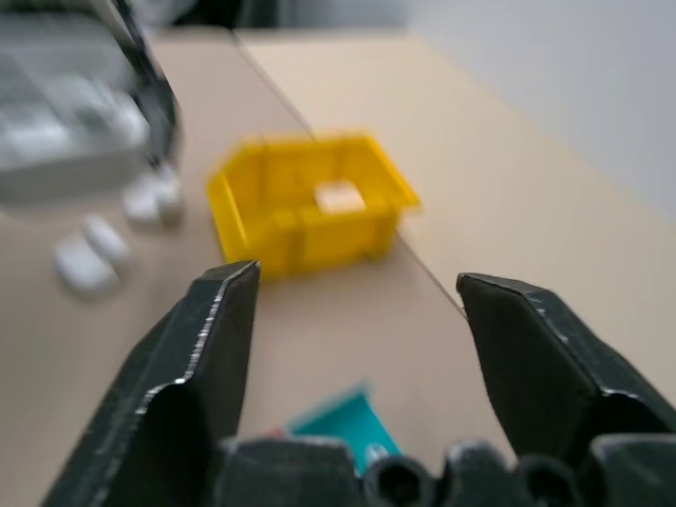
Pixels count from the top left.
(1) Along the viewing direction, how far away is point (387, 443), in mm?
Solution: 276 mm
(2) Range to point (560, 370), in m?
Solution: 0.062 m
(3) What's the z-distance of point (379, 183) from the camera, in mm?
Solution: 425 mm
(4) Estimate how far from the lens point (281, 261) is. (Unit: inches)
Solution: 14.1 in
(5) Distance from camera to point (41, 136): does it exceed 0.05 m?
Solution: yes
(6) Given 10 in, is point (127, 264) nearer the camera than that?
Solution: no
